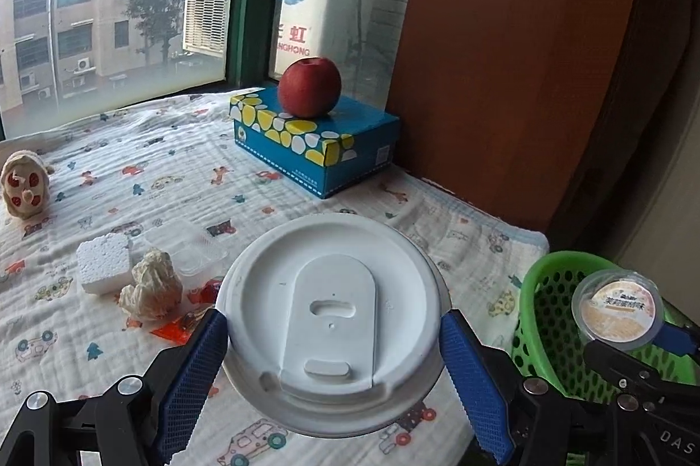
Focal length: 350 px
### Could a parallel gripper set to 20 centimetres close around the red apple? Return a boolean.
true

### Guess how far the round white cup lid is from the lens. Give it in centimetres. A rough figure will do. Number only.
11

### In the actual world, the white foam block at pixel (103,263) is how far from the red apple at pixel (310,81) (centimetres)? A rough figure will do. Number only.
33

### How far from the round white cup lid at pixel (331,328) is the blue tissue box at pixel (314,145) (centimetres)? A rough figure will do. Number only.
33

### How do the basket and the white foam block compare, which is closer to the camera?
white foam block

